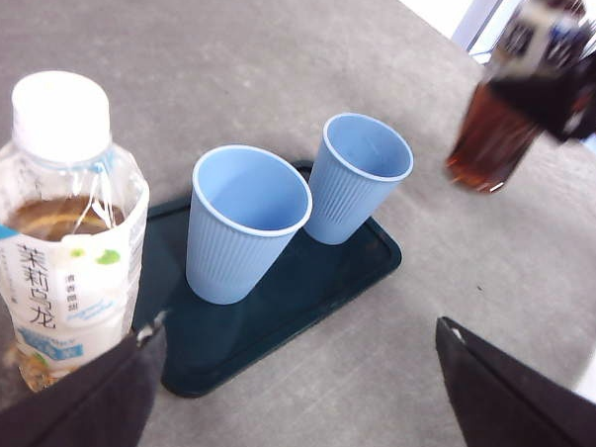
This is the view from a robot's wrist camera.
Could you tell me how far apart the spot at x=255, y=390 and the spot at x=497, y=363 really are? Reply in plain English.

Looks like 265 millimetres.

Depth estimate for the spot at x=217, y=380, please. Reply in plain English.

It's about 319 millimetres away.

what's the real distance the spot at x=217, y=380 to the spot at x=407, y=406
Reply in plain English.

Just about 156 millimetres.

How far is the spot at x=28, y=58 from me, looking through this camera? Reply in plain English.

Around 473 millimetres.

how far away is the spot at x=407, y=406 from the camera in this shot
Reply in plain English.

About 362 millimetres.

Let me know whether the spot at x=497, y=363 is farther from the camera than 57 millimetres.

Yes

